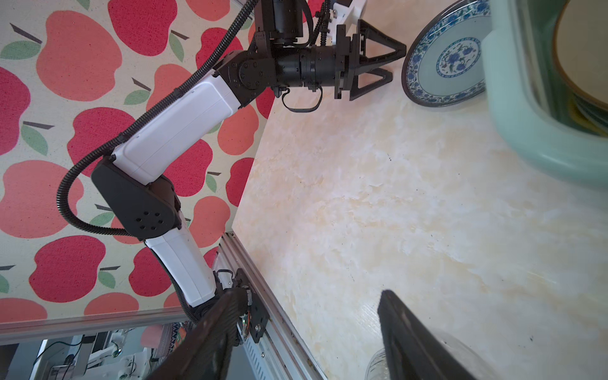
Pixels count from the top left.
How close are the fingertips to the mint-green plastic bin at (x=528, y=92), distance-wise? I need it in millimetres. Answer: roughly 126 millimetres
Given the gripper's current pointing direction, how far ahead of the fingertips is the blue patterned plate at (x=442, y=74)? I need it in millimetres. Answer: roughly 280 millimetres
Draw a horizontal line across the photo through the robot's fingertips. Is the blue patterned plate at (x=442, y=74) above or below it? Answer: above
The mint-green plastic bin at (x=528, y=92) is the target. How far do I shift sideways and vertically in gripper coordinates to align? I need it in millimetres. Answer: right 93 millimetres and up 79 millimetres
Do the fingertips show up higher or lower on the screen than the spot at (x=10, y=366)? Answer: higher
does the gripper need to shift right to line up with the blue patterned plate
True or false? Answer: true
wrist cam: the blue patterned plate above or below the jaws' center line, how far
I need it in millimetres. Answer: up 79 millimetres
